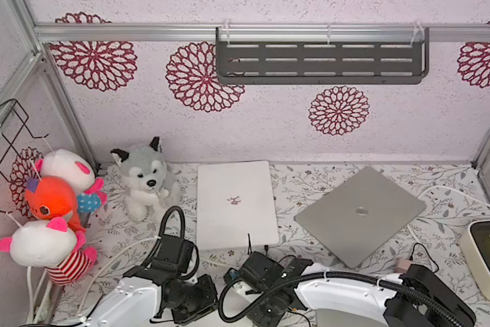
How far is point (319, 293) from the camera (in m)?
0.637
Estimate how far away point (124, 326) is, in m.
0.549
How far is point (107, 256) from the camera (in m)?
1.032
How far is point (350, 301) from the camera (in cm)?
59.8
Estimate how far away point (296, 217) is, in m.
1.111
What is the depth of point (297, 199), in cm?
115.8
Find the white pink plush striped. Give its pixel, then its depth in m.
(54, 245), 0.821 m
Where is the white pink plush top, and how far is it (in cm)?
(67, 164), 95.2 cm
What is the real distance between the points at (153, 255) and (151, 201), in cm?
33.6
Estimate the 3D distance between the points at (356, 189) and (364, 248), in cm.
21.2
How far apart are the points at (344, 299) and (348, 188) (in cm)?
62.4
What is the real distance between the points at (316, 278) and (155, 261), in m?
0.290
